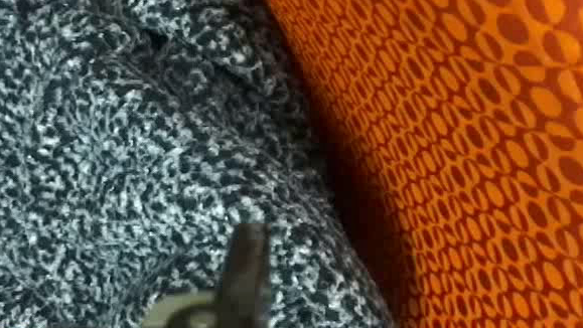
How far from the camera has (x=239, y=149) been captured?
443mm

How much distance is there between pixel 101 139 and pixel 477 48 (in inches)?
11.06

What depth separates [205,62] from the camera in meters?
0.506

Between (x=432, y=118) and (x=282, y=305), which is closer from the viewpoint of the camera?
(x=432, y=118)

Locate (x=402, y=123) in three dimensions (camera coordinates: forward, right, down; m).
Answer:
(0.387, 0.059, -0.022)

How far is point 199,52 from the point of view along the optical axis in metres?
0.503

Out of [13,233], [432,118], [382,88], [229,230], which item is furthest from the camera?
[13,233]

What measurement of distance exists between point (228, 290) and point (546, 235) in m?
0.209

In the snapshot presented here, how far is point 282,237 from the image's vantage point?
1.355ft

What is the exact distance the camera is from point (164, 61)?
1.680ft

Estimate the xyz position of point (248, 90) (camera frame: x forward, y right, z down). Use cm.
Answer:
(50.7, -2.9, -5.1)

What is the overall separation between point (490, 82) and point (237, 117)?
244mm

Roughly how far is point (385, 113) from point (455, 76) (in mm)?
104

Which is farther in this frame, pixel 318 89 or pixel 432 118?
pixel 318 89

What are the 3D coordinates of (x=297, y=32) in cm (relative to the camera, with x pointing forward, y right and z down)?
(46.7, 0.4, -8.4)

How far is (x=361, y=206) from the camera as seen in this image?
50.5 cm

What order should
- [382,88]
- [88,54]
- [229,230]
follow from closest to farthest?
1. [382,88]
2. [229,230]
3. [88,54]

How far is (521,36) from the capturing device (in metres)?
0.243

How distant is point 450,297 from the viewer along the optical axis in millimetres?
417

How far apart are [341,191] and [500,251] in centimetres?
19.4

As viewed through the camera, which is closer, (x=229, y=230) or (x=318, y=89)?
(x=229, y=230)

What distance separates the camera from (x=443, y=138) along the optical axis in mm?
345

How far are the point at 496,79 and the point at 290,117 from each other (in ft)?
0.824
